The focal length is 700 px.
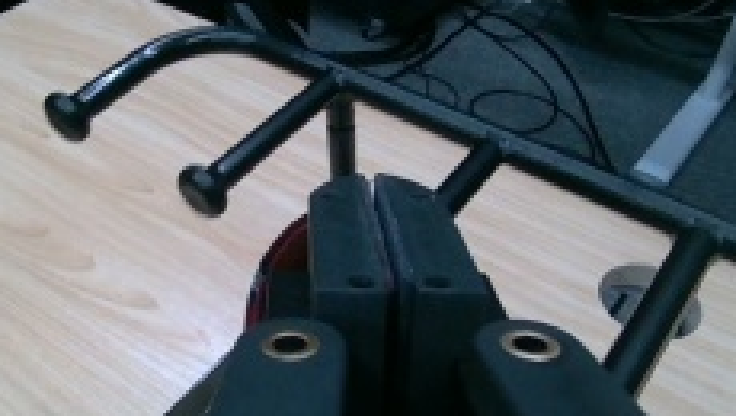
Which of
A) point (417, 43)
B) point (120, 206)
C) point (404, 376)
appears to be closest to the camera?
point (404, 376)

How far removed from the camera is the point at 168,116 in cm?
47.5

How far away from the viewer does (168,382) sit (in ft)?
1.06

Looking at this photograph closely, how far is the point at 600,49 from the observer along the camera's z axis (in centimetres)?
175.4

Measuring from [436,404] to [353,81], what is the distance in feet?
0.35

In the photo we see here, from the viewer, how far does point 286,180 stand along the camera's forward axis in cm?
43.0

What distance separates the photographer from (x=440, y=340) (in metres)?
0.08

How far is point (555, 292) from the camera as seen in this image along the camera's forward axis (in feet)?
1.22

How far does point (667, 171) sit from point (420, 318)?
141.6 centimetres

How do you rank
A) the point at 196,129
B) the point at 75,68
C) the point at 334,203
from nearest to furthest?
the point at 334,203 < the point at 196,129 < the point at 75,68

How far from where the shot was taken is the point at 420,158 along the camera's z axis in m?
0.45

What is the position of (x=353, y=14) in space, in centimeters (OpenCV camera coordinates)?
(-3.8, -47.0, 169.2)

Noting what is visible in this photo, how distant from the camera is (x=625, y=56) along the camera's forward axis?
1732mm

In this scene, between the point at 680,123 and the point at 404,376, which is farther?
the point at 680,123

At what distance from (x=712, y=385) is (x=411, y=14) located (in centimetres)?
144.9

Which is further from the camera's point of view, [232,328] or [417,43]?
[417,43]

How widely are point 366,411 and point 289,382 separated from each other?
2.1cm

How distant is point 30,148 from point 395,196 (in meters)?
0.41

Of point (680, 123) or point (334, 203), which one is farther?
point (680, 123)

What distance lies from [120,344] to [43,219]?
0.365ft

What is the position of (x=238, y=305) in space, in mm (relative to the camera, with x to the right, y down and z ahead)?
(-68, 51, 359)

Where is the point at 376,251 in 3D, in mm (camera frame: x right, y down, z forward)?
(1, 6, 92)

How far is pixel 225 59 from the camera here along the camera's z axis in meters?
0.53
